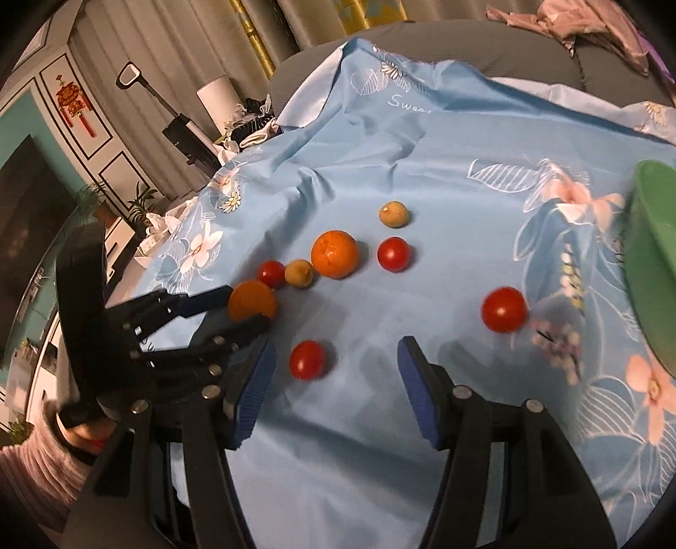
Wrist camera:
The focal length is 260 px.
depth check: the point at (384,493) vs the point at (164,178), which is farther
the point at (164,178)
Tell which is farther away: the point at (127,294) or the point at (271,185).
the point at (127,294)
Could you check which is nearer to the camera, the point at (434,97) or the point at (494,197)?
the point at (494,197)
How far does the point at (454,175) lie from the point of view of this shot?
23.2 cm
